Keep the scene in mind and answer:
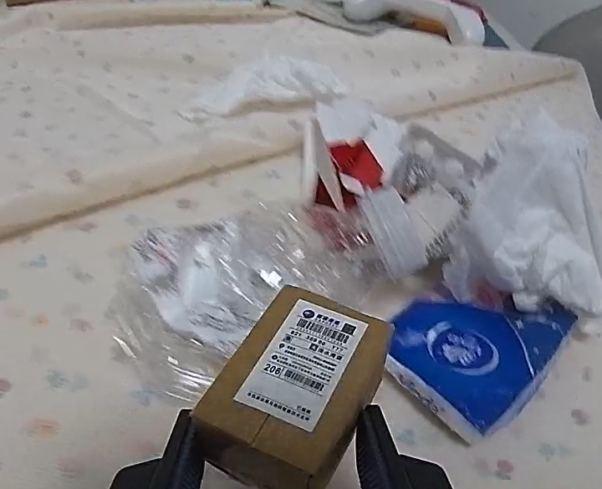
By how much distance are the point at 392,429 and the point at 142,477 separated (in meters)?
0.102

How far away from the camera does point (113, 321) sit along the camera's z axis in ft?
0.598

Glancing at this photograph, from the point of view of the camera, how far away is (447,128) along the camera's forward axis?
0.350 metres

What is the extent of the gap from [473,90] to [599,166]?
0.118 m

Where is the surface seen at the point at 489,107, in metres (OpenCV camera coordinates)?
(0.156, -0.116, 0.397)

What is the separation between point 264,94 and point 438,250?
0.175m

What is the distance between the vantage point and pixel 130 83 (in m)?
0.337

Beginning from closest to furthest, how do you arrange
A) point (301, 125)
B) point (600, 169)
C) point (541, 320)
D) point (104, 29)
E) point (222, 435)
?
point (222, 435) → point (541, 320) → point (301, 125) → point (600, 169) → point (104, 29)

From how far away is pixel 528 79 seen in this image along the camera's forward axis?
0.449 metres

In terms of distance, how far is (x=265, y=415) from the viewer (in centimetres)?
10.7

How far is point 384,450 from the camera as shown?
9.7 cm

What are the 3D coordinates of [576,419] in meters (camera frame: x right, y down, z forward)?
(0.111, 0.066, 0.175)

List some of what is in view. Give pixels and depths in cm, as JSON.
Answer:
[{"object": "blue tissue pack", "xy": [472, 359], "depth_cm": 16.6}, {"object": "white crumpled plastic bag", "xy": [533, 213], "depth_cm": 16.7}, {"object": "small brown cardboard box", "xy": [293, 395], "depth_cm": 11.1}, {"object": "white game controller", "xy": [402, 3], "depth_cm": 51.3}, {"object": "crumpled tissue", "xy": [266, 89], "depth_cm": 31.2}]

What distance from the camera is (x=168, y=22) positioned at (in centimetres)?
44.2

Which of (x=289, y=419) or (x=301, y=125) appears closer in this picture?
(x=289, y=419)

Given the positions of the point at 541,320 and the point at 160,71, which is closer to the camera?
the point at 541,320

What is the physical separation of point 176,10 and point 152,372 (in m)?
0.382

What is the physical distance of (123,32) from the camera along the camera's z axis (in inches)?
16.60
